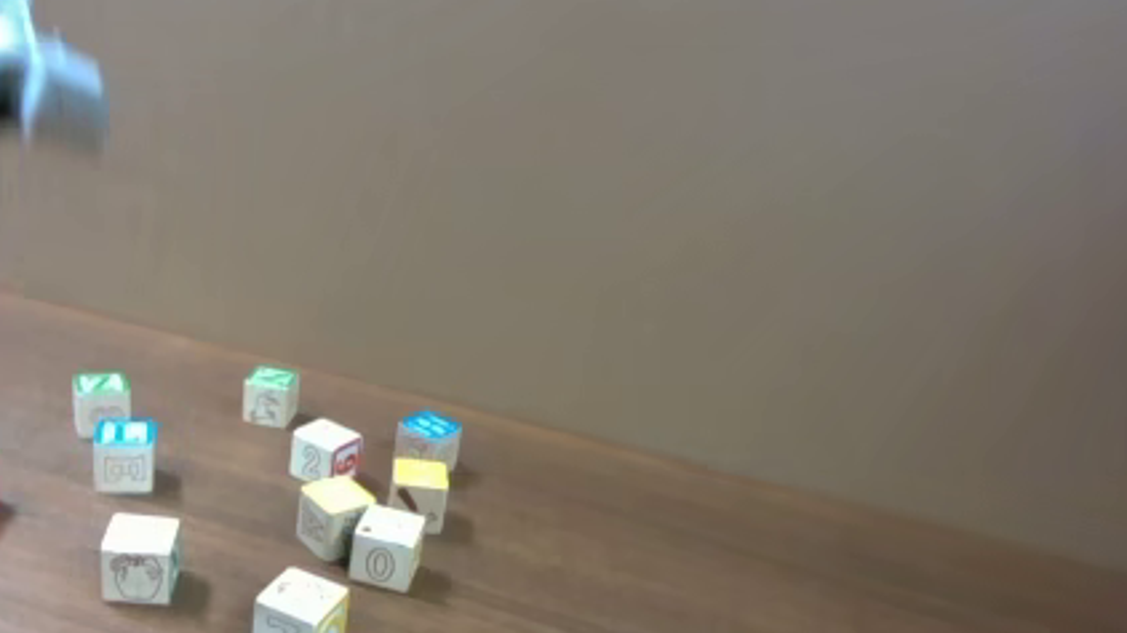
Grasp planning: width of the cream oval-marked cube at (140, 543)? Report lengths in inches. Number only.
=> 1.3
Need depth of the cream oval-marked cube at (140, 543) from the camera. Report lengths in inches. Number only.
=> 15.1
